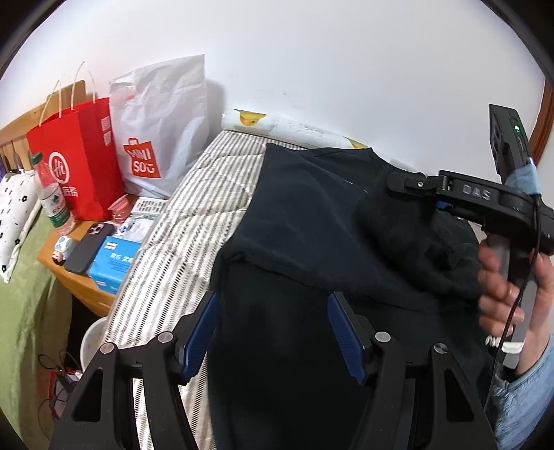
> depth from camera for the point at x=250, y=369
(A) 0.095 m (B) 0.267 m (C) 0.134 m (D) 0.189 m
C
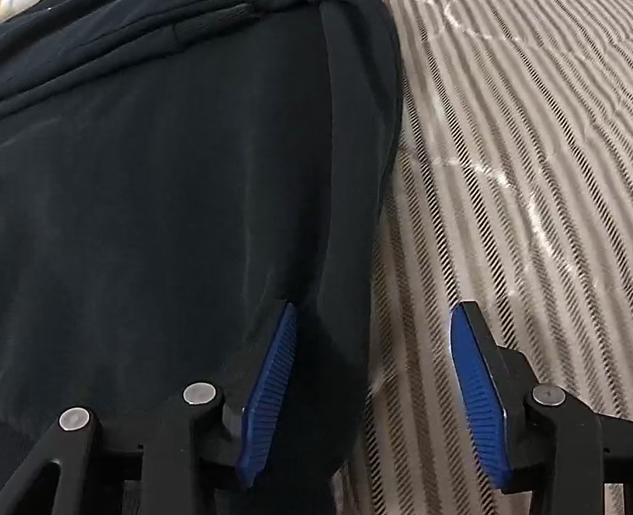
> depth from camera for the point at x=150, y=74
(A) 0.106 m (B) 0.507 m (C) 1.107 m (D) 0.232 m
D
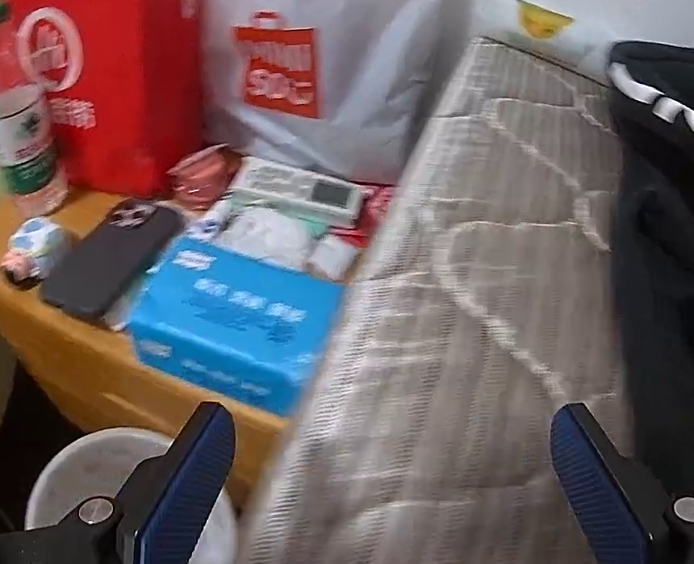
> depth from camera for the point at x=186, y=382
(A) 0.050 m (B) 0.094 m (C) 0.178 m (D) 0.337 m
D
